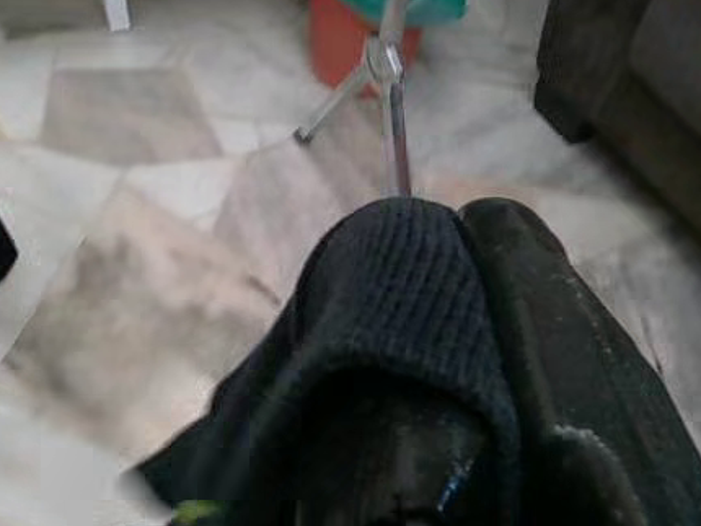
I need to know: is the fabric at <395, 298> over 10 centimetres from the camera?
no
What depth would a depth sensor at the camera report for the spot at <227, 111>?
about 115.6 centimetres
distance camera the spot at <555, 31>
about 115.2 centimetres
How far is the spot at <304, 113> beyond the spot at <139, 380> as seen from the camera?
about 33.6 centimetres
